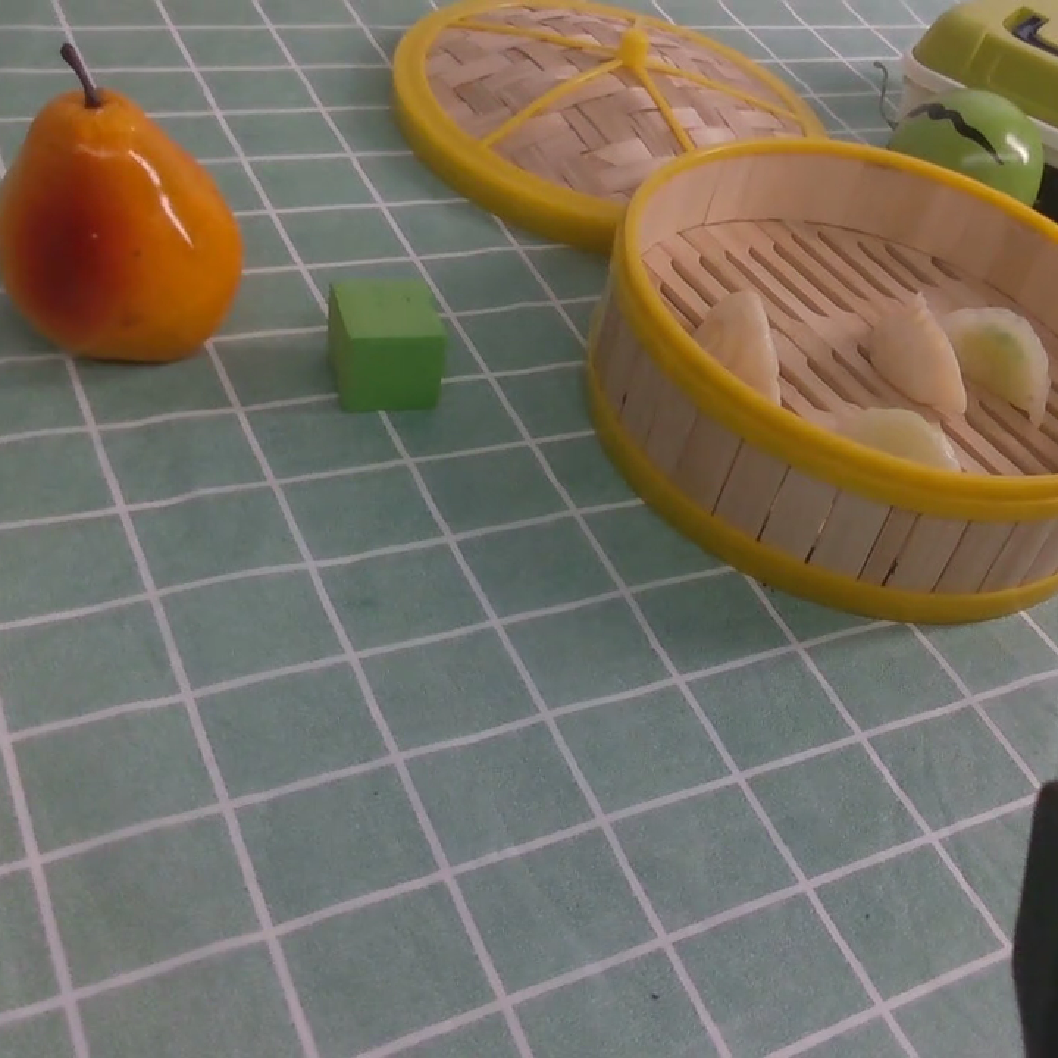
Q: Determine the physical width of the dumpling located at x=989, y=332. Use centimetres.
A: approximately 3.4 cm
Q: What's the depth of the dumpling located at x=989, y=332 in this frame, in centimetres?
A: approximately 54.4 cm
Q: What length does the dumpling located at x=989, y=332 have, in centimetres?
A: approximately 5.2 cm
